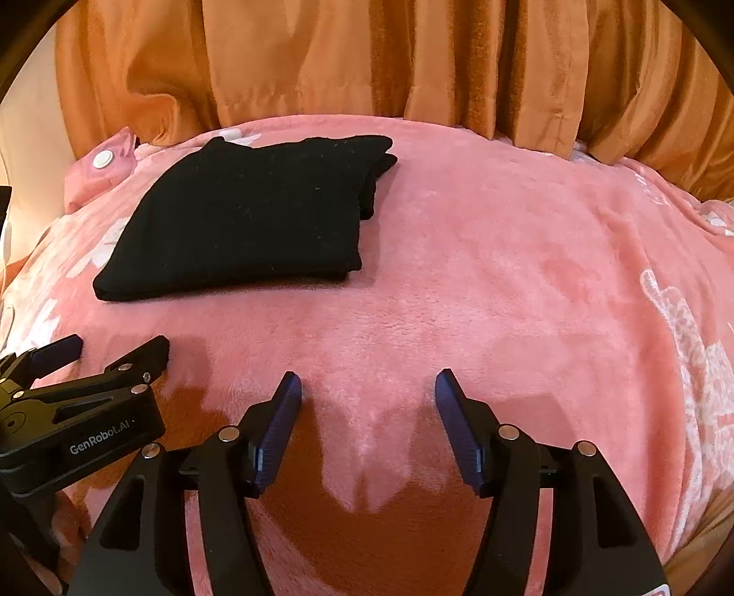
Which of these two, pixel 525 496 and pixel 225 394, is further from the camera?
pixel 225 394

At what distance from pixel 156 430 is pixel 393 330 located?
121 mm

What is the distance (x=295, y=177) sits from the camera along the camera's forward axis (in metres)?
0.188

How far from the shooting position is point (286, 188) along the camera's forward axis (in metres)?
0.182

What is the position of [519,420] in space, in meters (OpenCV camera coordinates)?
(0.070, 0.052, 0.110)

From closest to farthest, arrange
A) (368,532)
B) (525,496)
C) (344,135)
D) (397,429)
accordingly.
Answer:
(525,496) < (368,532) < (397,429) < (344,135)

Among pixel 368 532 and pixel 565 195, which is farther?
pixel 565 195

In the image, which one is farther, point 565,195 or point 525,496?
point 565,195

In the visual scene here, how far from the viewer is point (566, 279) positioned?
0.530 ft

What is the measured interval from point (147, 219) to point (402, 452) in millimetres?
253

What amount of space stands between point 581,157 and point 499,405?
0.551 m

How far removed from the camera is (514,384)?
0.121 meters

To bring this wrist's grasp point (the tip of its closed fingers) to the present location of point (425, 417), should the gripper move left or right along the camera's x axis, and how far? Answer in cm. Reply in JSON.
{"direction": "right", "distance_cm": 2.4}

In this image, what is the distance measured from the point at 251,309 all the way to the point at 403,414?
9.8cm

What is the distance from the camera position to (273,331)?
14.0 cm

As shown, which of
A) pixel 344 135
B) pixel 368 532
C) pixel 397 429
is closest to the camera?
pixel 368 532

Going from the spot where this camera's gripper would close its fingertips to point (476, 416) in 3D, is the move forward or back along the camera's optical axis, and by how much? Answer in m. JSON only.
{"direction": "back", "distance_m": 0.045}

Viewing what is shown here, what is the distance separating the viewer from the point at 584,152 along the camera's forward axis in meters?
0.376

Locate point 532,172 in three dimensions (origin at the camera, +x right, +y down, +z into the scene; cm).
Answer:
(20.4, -16.8, 27.8)

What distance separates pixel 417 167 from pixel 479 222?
4.07 inches

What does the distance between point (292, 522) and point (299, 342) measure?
0.283ft

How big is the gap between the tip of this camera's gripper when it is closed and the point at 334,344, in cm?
2.7

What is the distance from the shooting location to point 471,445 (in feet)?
0.241

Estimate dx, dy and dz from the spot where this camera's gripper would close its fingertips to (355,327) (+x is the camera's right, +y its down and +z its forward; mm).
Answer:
(-8, -27, 14)

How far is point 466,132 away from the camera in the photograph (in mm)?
376

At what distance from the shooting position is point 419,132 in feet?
1.152

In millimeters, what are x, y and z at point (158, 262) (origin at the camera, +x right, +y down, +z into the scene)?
(-150, -32, 159)
